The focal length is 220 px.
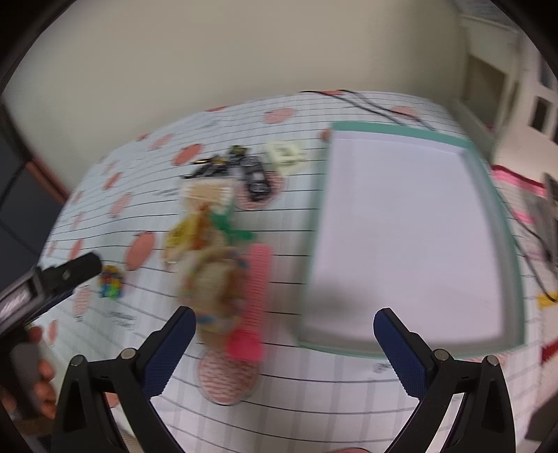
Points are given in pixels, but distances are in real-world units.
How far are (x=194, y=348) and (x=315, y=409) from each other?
0.414 feet

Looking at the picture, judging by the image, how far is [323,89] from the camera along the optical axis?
433 mm

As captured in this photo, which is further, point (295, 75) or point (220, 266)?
point (295, 75)

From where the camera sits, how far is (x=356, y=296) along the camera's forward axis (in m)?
0.18

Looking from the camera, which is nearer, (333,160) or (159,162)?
(333,160)

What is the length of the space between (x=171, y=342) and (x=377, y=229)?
0.20 metres

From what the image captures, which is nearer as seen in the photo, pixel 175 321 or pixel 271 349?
pixel 175 321

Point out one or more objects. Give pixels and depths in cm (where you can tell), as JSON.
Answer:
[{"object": "black cable", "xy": [366, 103]}, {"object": "cream clip", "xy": [286, 155], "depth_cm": 25.9}, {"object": "pink hair roller", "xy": [253, 300], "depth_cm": 17.0}, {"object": "rainbow ring", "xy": [216, 279]}, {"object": "black toy car", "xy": [256, 178], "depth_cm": 24.7}, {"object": "green-rimmed white tray", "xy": [412, 227], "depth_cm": 19.5}]

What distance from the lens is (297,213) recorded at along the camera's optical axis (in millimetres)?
236

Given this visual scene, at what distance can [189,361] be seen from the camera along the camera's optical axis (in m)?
0.18

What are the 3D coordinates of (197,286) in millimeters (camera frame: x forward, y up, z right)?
(144, -29, -61)

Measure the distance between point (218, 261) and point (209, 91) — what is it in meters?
0.56

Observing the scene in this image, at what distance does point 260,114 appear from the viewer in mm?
388

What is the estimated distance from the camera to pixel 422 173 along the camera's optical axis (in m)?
0.23

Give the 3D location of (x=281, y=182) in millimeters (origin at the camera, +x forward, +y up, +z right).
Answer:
(266, 81, -2)

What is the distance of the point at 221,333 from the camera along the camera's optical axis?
13.5 cm

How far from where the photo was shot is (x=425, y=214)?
197 mm

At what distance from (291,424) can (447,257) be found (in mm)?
213
